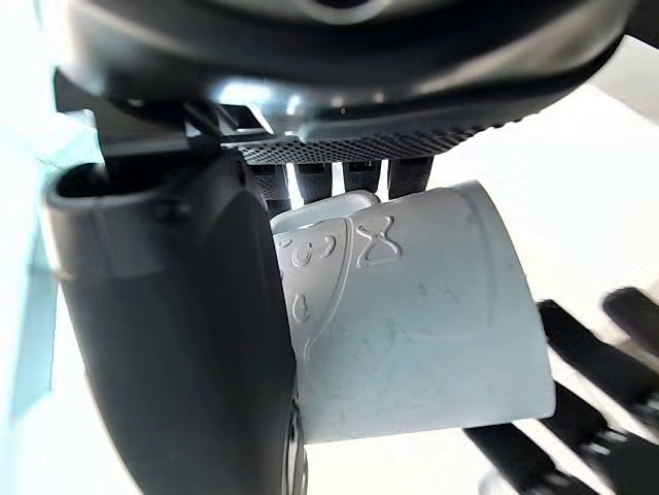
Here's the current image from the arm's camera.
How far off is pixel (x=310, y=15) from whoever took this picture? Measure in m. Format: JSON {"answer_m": 0.043}
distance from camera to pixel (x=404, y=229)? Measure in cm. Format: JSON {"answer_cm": 9.2}
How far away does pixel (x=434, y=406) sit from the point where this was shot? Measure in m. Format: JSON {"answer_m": 0.084}
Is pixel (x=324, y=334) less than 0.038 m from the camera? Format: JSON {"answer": false}
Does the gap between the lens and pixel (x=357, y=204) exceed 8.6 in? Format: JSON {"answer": false}
